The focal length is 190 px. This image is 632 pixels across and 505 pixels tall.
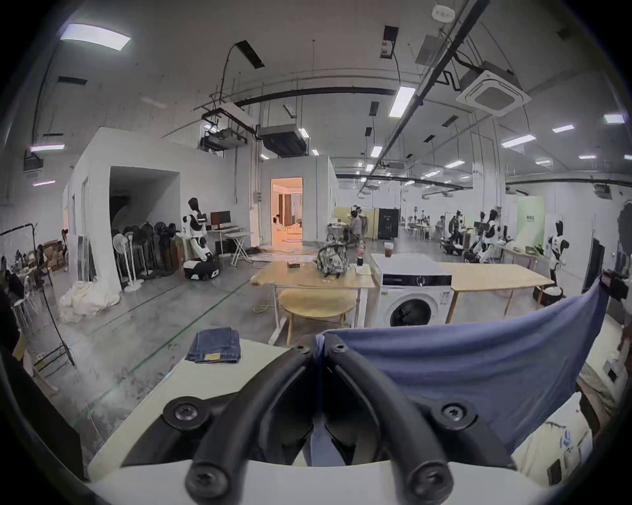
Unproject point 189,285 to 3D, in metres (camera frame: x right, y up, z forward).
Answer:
(-2.334, -0.604, 2.908)

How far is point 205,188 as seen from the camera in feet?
14.835

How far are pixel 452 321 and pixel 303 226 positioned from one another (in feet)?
16.866

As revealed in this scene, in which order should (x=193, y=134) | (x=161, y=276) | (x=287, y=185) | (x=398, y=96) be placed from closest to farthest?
(x=398, y=96)
(x=161, y=276)
(x=193, y=134)
(x=287, y=185)

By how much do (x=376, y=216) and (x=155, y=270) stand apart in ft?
24.737

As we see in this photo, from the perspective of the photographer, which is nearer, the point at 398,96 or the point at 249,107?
the point at 398,96

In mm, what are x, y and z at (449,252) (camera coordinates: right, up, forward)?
(4600, 37, 5433)

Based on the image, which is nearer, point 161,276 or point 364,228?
point 161,276

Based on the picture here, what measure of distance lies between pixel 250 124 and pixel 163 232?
10.666 ft

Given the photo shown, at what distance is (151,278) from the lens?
3022 mm

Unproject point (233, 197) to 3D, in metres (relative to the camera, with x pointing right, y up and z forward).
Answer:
(-2.671, 1.809, 5.549)

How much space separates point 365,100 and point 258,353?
7316 millimetres

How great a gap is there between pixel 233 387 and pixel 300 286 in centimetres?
142.7

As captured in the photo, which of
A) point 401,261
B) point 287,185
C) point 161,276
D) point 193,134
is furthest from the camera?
point 287,185

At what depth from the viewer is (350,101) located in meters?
5.022

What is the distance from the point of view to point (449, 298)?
122.9 cm

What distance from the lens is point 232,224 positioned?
18.541ft

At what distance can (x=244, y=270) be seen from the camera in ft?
12.874

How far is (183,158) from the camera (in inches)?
140.50

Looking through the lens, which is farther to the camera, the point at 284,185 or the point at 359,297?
the point at 284,185

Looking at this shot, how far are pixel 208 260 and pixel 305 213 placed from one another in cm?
369.8

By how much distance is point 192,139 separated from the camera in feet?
13.649

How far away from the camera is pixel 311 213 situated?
611.5 cm
